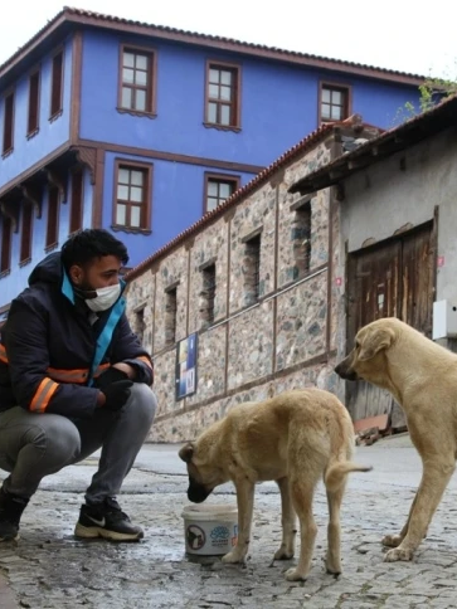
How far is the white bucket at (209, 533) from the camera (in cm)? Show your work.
Opposite edges: (183, 530), (237, 530)
True size ≈ 25.7 cm
Size in pixels = 237 − 183 = 54 px
Focal length ≈ 1190 px
Depth = focal length × true size ÷ size in pixels = 1190 × 25.7 ÷ 54 = 566.4 cm
